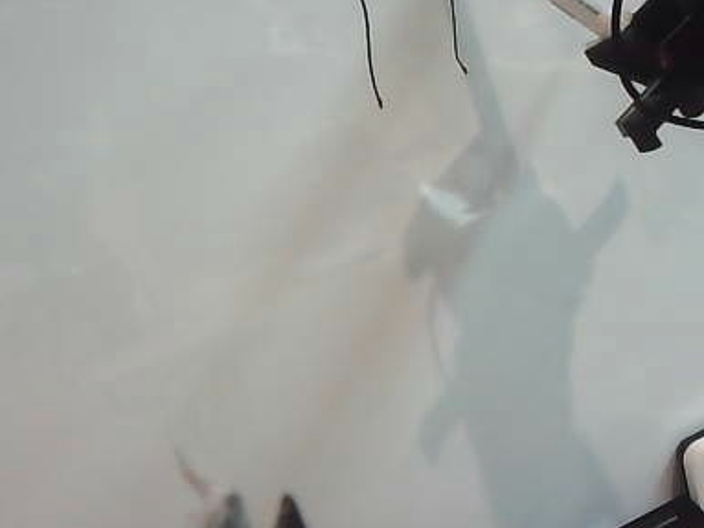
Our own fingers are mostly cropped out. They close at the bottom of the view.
approach-axis distance from the gripper tips to the whiteboard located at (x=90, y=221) = 13.6 inches
side offset from the jaws to the whiteboard = Left 5.4 inches
